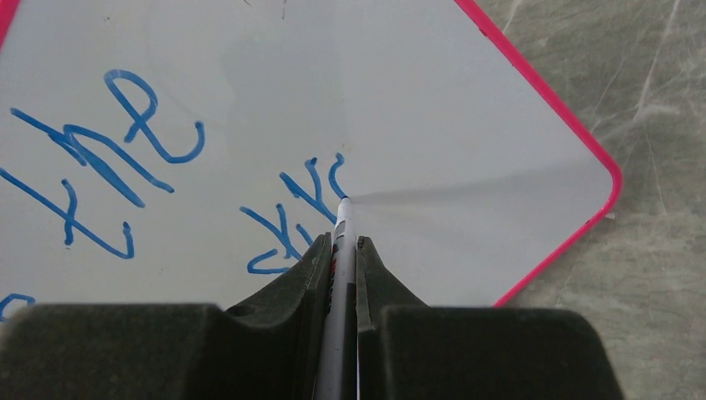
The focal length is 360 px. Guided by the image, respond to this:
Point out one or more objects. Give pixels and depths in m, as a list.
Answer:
- white marker (340, 229): 0.152 m
- board (466, 108): 0.175 m

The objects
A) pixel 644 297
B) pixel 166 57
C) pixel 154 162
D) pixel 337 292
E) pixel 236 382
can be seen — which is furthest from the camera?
pixel 644 297

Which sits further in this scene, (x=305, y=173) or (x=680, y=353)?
(x=680, y=353)

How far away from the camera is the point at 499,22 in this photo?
0.321 meters

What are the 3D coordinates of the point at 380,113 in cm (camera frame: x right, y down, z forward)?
(1.0, -4.0, 17.1)

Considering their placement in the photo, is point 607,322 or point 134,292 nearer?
point 134,292

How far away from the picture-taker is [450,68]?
0.540 ft

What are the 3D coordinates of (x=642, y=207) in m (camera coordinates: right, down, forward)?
(0.184, 0.006, 0.233)

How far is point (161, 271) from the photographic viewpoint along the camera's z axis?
7.82 inches

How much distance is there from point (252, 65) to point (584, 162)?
181mm

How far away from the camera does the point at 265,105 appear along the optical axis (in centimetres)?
16.3

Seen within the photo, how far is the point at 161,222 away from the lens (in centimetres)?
18.4

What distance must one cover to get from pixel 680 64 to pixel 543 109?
14.1cm

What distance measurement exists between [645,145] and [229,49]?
263 mm

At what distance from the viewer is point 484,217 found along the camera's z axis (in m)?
0.212

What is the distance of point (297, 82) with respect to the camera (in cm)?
16.0

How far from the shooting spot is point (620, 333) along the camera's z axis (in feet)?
0.741

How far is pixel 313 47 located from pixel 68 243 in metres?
0.159
